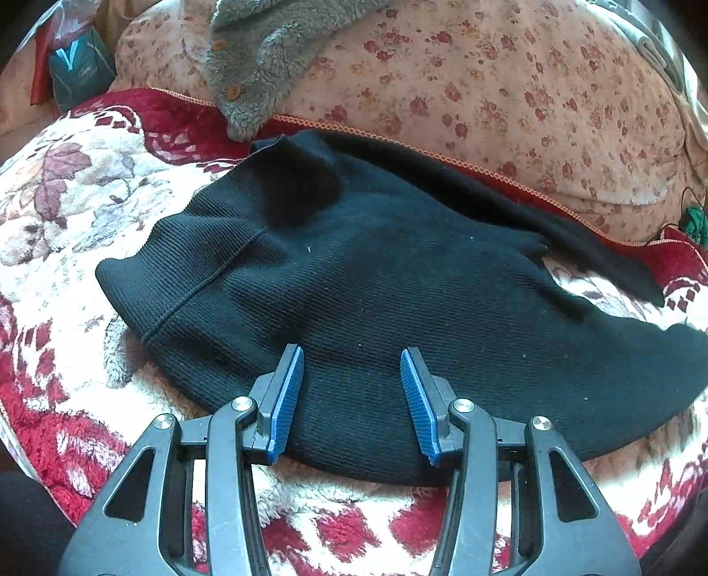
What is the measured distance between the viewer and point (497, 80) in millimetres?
272

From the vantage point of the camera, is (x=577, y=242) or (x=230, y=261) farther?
(x=577, y=242)

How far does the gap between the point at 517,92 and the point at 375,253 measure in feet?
1.276

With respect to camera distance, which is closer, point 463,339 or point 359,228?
point 463,339

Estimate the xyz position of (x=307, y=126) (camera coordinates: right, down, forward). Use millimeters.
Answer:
(-60, -227, 328)

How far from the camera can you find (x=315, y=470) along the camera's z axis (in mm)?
95

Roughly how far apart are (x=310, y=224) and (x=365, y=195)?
61 millimetres

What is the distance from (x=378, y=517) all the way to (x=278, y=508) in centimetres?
4.1

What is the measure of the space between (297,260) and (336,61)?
1.158 feet

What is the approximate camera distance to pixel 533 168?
31.1 cm

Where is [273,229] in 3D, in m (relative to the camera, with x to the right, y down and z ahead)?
(-0.046, -0.036, 0.155)

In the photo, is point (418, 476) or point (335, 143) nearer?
point (418, 476)

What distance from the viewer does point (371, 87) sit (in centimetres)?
30.3

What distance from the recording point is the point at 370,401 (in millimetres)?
105

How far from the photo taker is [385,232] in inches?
6.48

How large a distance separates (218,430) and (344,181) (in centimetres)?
19.8

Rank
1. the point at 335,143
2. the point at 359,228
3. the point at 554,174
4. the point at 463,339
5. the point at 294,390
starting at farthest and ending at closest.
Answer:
1. the point at 554,174
2. the point at 335,143
3. the point at 359,228
4. the point at 463,339
5. the point at 294,390

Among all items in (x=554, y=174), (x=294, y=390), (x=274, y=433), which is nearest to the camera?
(x=274, y=433)

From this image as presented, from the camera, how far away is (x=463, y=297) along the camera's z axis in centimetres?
13.8

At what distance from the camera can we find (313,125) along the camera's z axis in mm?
326

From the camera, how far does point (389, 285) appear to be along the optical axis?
13.8 cm

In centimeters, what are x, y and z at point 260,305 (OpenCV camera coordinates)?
(-4.0, 0.7, 11.7)

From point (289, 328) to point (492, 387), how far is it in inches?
3.91
